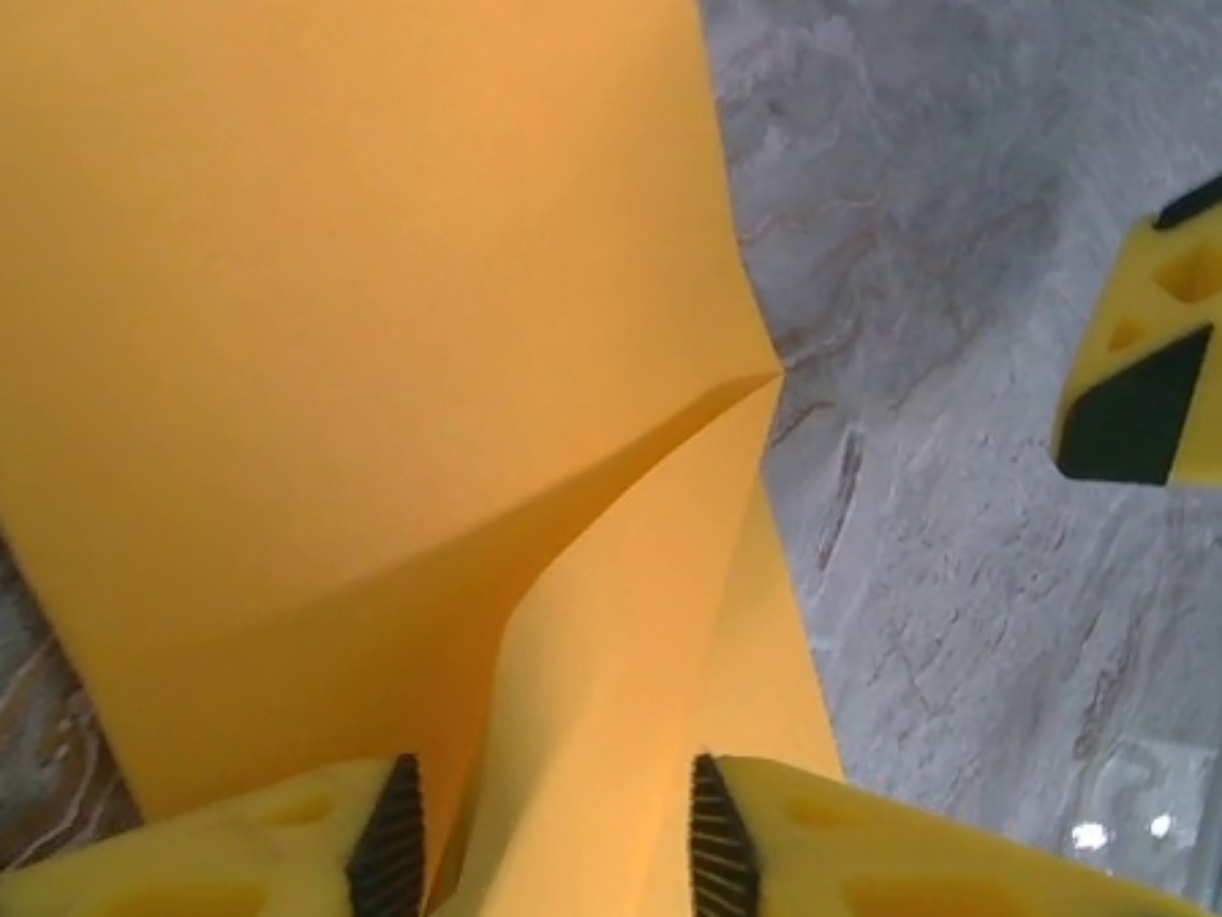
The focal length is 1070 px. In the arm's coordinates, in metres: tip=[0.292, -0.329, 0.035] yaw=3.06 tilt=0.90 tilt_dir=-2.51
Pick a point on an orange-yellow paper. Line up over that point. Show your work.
Orange-yellow paper: at (259, 115)
Where the gripper would land: (427, 778)
Gap right in the image ≈ -0.021 m
Gap up in the image ≈ 0.062 m
Image right, in the arm's axes = (cos(yaw), sin(yaw)) = (cos(3.06), sin(3.06)) = (-0.997, 0.082)
Image up, in the arm's axes = (-sin(yaw), cos(yaw)) = (-0.082, -0.997)
Move = gap right × image right + gap up × image up = -0.021 × (-0.997, 0.082) + 0.062 × (-0.082, -0.997) = (0.016, -0.064) m
Target = tip + move = (0.292, -0.329) + (0.016, -0.064) = (0.308, -0.393) m
Distance to move = √(0.016² + (-0.064)²) = 0.066 m
Lined up already (within 0.02 m)? 0.066 ≥ 0.02, so no
